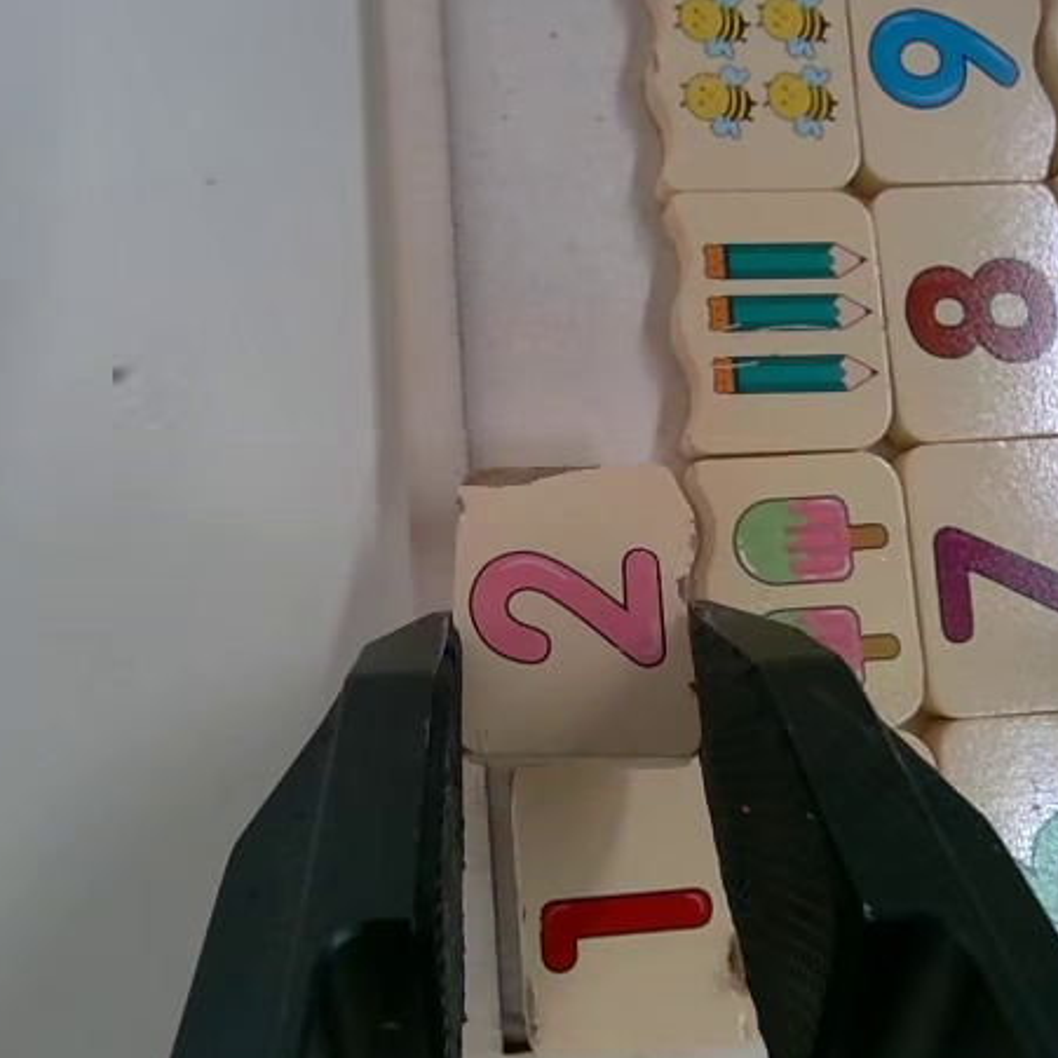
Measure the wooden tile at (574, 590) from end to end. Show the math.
Actual span ≈ 3.1 cm
Opposite edges: (572, 472), (579, 755)
Apparent span = √((579 - 572)² + (755 - 472)²) = 283 px
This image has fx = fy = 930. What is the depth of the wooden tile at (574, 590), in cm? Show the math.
Distance from the camera = focal length × actual span / apparent span = 930 × 3.1 / 283 = 10.2 cm
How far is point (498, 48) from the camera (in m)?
0.127
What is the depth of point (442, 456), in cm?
11.9
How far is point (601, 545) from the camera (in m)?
0.100
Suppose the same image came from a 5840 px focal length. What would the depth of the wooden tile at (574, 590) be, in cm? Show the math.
Distance from the camera = focal length × actual span / apparent span = 5840 × 3.1 / 283 = 64.0 cm
